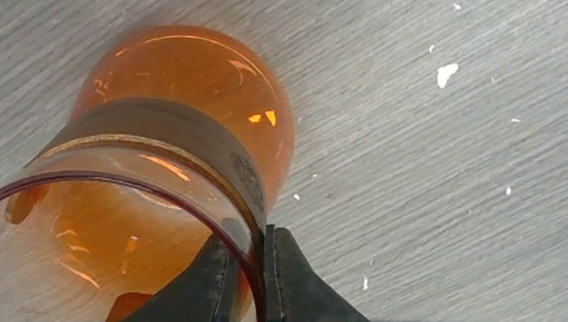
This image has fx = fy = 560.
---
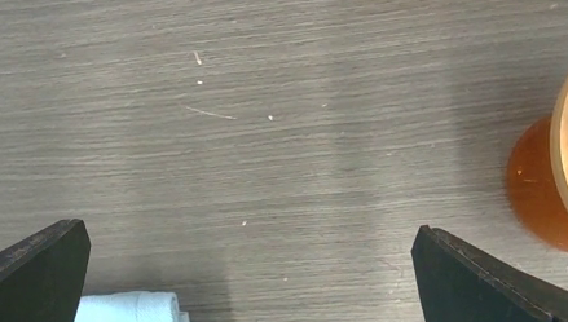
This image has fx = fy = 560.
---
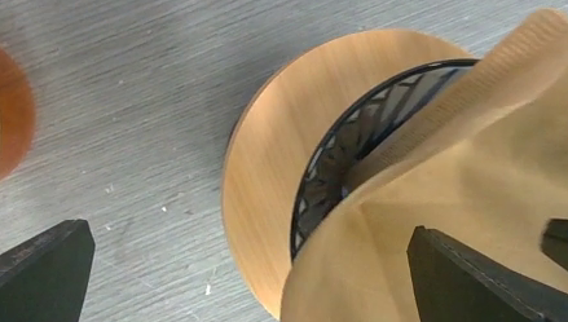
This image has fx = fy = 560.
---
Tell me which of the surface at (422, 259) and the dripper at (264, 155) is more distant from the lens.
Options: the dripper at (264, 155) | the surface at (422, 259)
the dripper at (264, 155)
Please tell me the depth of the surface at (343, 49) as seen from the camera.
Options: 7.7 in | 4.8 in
7.7 in
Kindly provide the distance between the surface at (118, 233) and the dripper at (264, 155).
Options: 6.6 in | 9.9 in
6.6 in
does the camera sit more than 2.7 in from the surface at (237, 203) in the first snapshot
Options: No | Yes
Yes
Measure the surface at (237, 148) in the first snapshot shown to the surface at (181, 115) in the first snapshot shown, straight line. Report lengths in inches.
0.7 in
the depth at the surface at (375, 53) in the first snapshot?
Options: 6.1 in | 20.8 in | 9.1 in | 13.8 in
9.1 in
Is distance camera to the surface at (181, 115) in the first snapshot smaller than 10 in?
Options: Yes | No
Yes
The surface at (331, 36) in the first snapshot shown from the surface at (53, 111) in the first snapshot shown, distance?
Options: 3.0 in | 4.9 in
4.9 in
